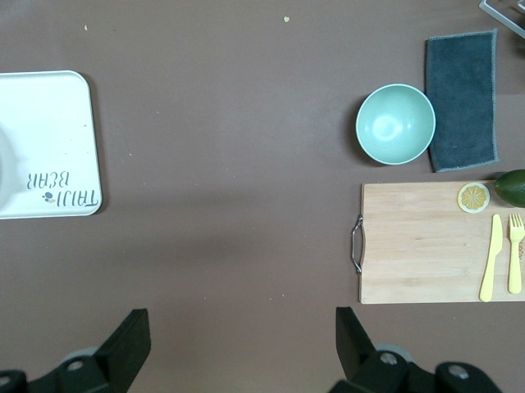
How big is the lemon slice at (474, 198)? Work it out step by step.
Physical size ≈ 5.9 cm
Edge pixels: (457, 198), (489, 198)
Size in the image = 489 - 457 = 32 px
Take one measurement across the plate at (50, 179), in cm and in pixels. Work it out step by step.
Physical size ≈ 26.9 cm
Edge pixels: (45, 72), (51, 216)
Size in the image = √((51 - 45)² + (216 - 72)²) = 144 px
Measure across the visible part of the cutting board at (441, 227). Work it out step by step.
Physical size ≈ 23.6 cm
Edge pixels: (441, 182), (443, 301)
Size in the image = √((443 - 441)² + (301 - 182)²) = 119 px
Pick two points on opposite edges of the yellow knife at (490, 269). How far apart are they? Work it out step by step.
Physical size ≈ 17.0 cm
Edge pixels: (485, 301), (499, 216)
Size in the image = √((499 - 485)² + (301 - 216)²) = 86 px
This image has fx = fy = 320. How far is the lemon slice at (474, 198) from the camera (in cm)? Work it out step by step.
Distance from the camera = focal length × physical size / size in the image = 320 × 5.9 / 32 = 59.0 cm
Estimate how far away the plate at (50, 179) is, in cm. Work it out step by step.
Distance from the camera = focal length × physical size / size in the image = 320 × 26.9 / 144 = 59.8 cm
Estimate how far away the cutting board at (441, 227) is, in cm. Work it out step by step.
Distance from the camera = focal length × physical size / size in the image = 320 × 23.6 / 119 = 63.5 cm
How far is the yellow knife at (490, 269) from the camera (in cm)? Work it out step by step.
Distance from the camera = focal length × physical size / size in the image = 320 × 17.0 / 86 = 63.3 cm
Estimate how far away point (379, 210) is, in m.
0.593
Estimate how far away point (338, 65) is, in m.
0.567
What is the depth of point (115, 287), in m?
0.633
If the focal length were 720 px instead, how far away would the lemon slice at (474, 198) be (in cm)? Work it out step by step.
Distance from the camera = focal length × physical size / size in the image = 720 × 5.9 / 32 = 132.8 cm
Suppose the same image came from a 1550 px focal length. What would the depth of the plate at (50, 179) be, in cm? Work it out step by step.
Distance from the camera = focal length × physical size / size in the image = 1550 × 26.9 / 144 = 289.5 cm
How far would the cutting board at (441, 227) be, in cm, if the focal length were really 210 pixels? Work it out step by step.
Distance from the camera = focal length × physical size / size in the image = 210 × 23.6 / 119 = 41.6 cm
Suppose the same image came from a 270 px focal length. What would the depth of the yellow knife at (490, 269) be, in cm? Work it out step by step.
Distance from the camera = focal length × physical size / size in the image = 270 × 17.0 / 86 = 53.4 cm
